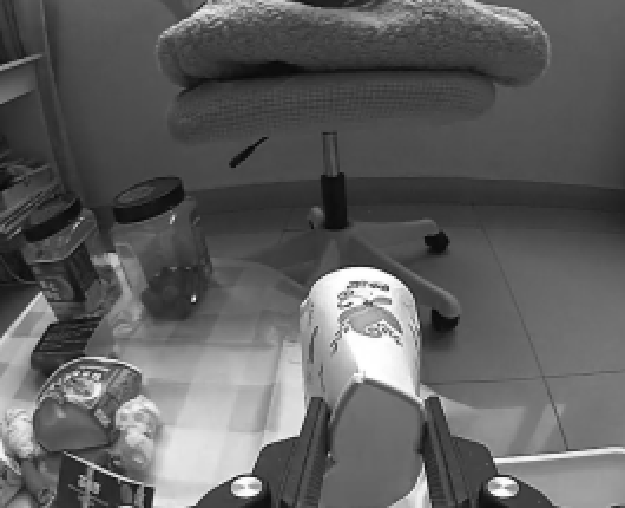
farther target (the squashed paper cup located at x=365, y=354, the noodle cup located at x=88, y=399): noodle cup
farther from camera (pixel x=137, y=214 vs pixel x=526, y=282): pixel x=526, y=282
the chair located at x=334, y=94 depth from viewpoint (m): 0.48
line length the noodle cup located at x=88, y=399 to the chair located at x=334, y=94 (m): 0.43
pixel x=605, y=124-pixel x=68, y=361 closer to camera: pixel x=68, y=361
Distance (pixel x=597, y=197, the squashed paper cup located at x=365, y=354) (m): 1.46
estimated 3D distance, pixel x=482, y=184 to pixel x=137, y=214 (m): 1.13
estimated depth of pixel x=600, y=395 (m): 0.59
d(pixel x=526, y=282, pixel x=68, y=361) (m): 0.95
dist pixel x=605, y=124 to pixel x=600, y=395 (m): 0.96
